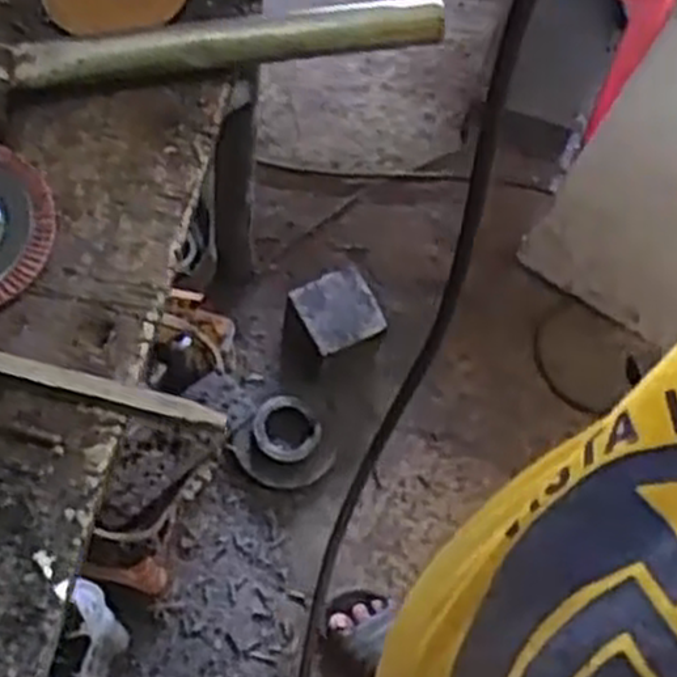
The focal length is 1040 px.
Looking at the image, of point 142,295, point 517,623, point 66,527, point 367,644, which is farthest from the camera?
point 367,644

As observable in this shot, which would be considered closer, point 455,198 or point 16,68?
point 16,68

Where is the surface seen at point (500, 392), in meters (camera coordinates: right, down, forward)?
(0.211, 0.069, 1.369)

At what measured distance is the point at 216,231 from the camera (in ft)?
4.525

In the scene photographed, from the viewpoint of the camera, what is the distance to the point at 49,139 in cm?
48.4

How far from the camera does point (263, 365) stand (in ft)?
4.565

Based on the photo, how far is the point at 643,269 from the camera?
1368mm

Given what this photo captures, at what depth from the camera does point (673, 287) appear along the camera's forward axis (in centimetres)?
138.0

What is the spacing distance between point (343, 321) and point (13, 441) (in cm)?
89.5

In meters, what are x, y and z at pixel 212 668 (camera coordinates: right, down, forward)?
(-0.147, 0.385, 1.224)

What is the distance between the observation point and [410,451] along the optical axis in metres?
1.344

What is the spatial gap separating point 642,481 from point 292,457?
3.334ft

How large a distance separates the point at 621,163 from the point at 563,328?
0.309 m

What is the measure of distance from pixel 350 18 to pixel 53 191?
0.544 ft

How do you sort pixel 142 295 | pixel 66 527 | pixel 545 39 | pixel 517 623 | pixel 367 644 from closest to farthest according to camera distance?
1. pixel 517 623
2. pixel 66 527
3. pixel 142 295
4. pixel 367 644
5. pixel 545 39

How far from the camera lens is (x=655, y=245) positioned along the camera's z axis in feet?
4.359

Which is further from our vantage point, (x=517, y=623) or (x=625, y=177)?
(x=625, y=177)

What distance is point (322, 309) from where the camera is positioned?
1.301m

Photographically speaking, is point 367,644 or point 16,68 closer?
point 16,68

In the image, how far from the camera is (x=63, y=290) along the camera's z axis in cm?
45.6

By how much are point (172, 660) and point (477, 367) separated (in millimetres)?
529

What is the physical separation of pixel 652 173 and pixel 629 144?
5.8 cm

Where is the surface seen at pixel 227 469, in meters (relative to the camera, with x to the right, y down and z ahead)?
(-0.139, 0.163, 1.298)
